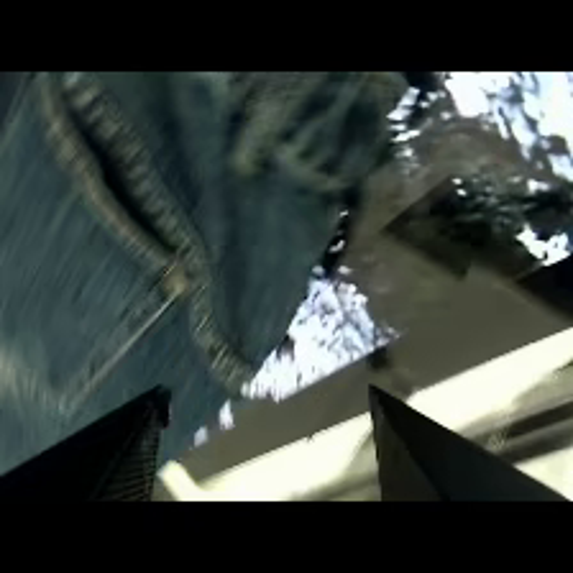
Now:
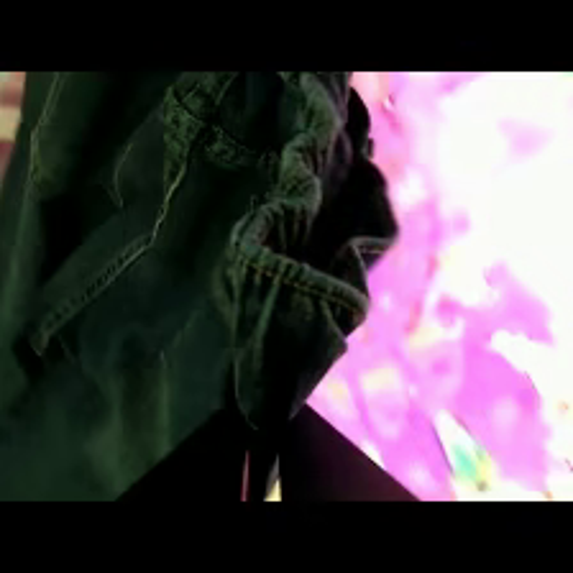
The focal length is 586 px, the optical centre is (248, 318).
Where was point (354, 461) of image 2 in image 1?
on the gripper
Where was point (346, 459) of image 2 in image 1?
on the gripper
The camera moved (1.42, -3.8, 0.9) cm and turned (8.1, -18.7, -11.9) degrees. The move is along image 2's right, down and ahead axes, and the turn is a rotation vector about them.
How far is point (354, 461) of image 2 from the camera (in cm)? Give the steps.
Match in image 1: it moves with the camera, so can't triangulate
Depth: about 13.7 cm
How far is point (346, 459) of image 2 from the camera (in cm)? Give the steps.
Match in image 1: it moves with the camera, so can't triangulate
Depth: about 13.8 cm
